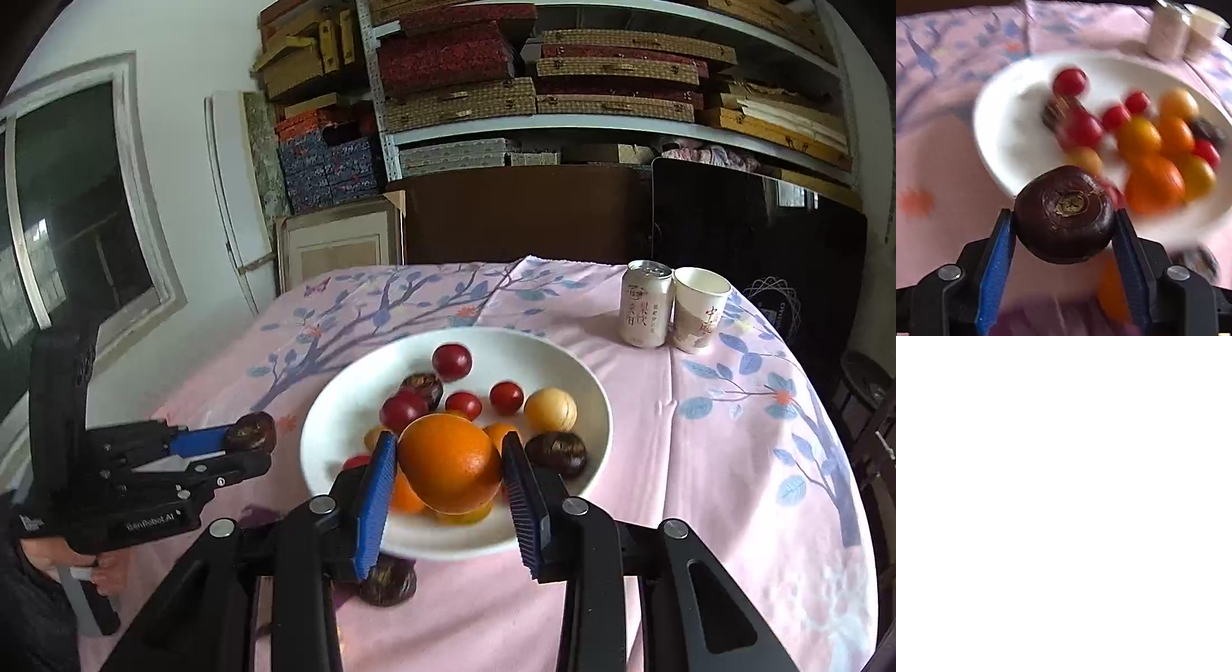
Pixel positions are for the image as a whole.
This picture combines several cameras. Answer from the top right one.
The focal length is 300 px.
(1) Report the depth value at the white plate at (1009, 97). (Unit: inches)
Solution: 11.3
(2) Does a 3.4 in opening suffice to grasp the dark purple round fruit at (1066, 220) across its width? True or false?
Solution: true
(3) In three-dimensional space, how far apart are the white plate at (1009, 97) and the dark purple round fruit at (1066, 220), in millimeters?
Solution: 201
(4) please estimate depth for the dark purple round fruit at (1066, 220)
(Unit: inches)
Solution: 4.2
